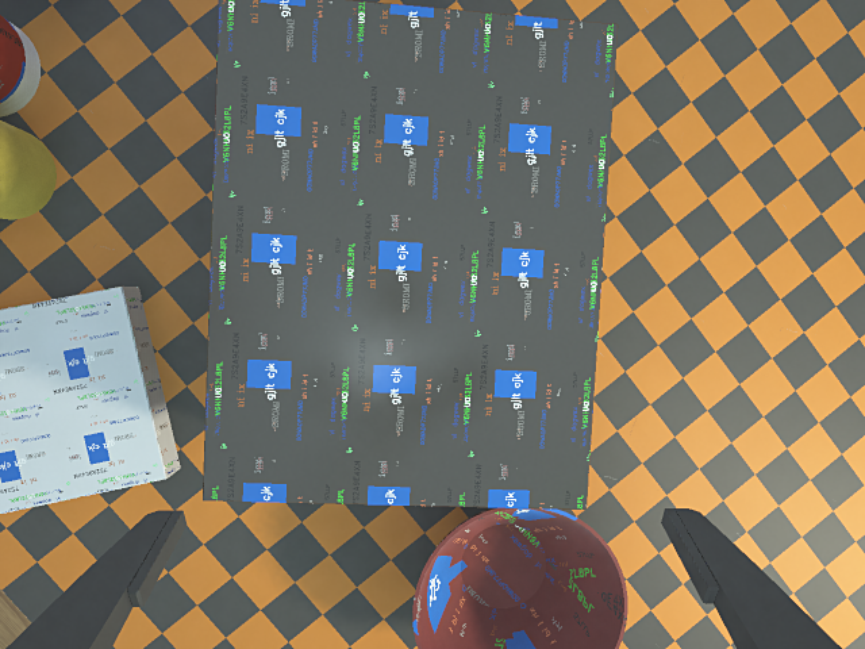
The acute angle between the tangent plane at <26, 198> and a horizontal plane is 90°.
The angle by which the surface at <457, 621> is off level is 54°.
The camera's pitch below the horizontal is 85°.
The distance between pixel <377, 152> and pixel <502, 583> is 32 centimetres.
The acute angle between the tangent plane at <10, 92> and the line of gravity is 1°.
